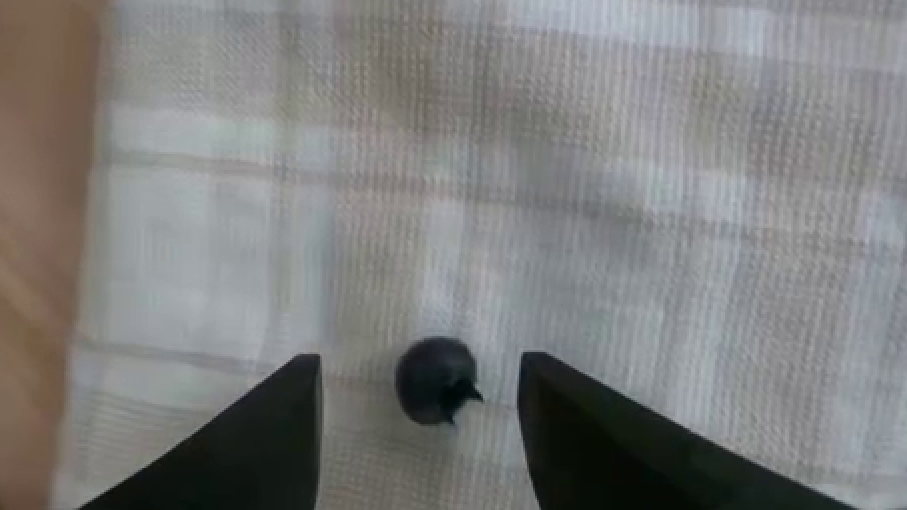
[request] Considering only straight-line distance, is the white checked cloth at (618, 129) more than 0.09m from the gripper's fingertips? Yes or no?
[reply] no
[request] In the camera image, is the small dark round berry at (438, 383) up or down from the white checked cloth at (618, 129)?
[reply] down
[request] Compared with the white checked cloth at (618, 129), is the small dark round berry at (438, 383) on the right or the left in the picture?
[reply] left
